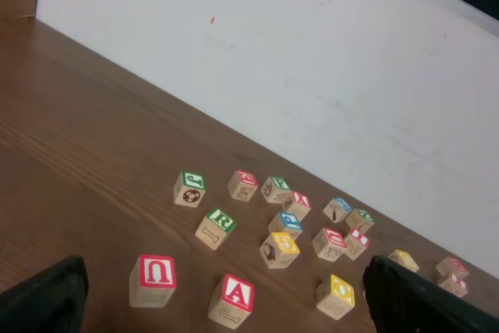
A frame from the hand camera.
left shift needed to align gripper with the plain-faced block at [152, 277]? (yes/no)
yes
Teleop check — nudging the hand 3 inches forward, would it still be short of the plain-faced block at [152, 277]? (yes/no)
yes
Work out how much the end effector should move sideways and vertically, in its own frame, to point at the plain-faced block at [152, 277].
left 2.2 inches; down 4.4 inches
